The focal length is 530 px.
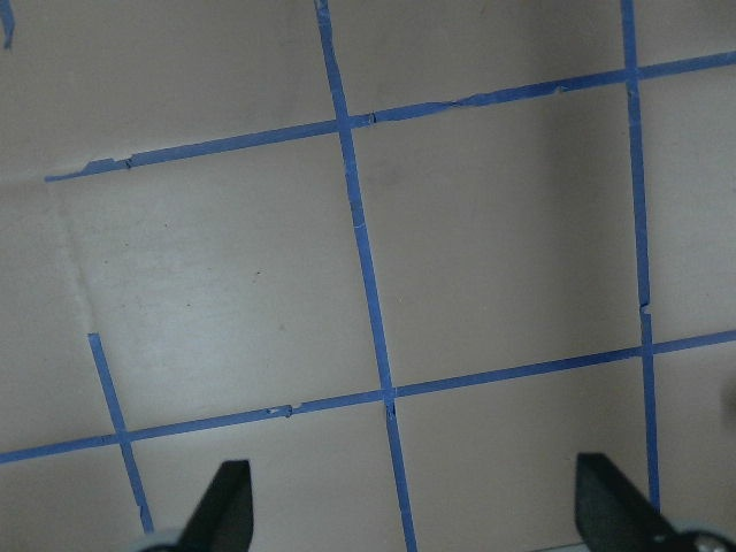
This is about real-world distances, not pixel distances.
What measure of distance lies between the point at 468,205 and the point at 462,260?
0.157 feet

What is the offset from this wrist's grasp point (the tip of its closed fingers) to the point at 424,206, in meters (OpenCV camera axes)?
(0.034, -0.117, 0.293)

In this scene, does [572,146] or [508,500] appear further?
[508,500]

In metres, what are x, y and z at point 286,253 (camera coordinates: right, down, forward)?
(-0.072, -0.019, 0.460)

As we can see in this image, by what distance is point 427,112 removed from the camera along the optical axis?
43.7cm

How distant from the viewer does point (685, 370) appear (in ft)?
1.612

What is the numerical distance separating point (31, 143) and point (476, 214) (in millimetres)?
372

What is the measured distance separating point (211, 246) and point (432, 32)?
252 millimetres

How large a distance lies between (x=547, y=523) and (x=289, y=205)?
395mm

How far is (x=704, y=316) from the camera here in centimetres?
48.1

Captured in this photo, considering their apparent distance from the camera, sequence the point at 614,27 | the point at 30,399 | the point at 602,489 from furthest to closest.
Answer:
1. the point at 30,399
2. the point at 614,27
3. the point at 602,489

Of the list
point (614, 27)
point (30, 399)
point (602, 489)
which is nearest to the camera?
point (602, 489)

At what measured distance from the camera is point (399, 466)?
0.506 m

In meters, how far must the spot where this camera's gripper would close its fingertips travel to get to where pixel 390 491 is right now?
0.382

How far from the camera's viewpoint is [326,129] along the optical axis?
43.8cm

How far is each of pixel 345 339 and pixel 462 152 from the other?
191mm

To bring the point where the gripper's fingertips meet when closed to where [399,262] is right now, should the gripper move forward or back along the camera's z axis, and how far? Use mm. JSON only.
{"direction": "forward", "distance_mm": 303}

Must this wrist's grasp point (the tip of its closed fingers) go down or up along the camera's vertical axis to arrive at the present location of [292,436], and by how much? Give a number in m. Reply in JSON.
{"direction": "down", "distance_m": 0.091}

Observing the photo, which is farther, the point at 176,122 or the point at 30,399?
the point at 30,399

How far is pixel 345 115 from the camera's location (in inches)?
17.17

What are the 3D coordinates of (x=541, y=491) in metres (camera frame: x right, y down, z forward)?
(0.165, 0.208, 0.516)

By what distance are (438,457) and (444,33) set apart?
0.372 meters

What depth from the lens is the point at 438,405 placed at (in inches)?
19.42

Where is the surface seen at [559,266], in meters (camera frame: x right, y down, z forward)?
(0.165, -0.009, 0.467)

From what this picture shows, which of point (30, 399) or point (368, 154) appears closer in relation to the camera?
point (368, 154)

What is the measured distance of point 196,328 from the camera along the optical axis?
47.2cm

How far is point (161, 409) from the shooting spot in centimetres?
48.8
